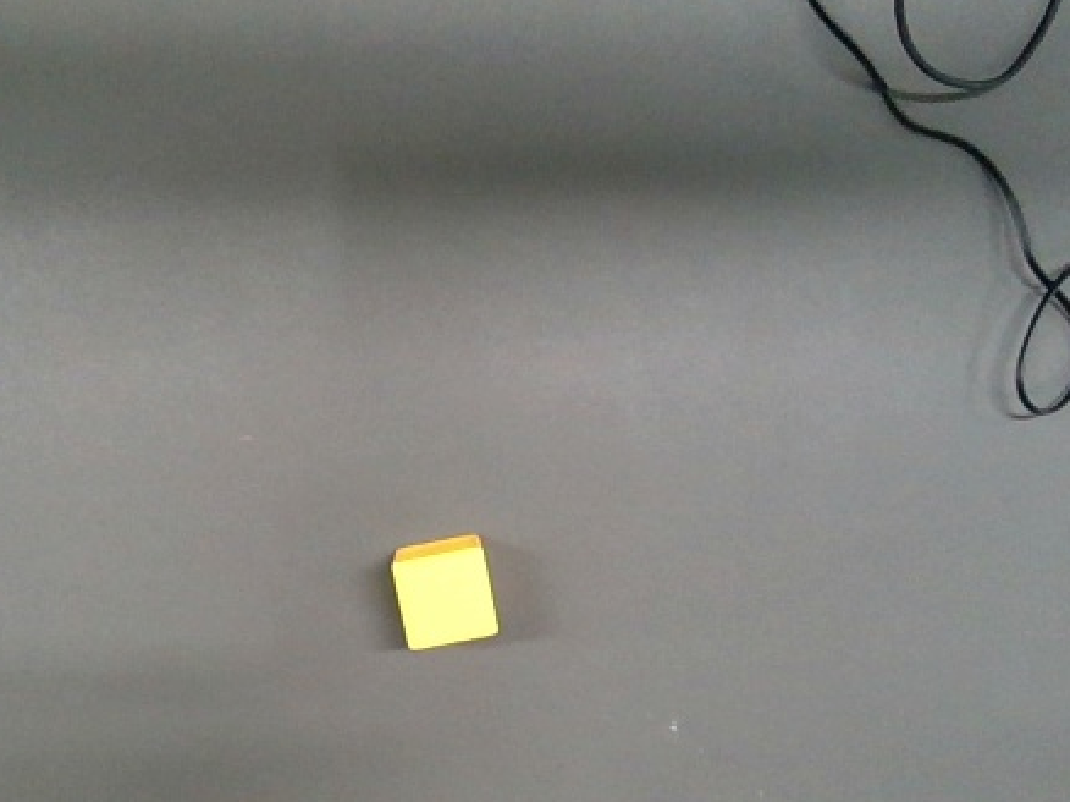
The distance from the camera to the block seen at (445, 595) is 52.0 centimeters.
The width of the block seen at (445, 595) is 5.5 centimeters.
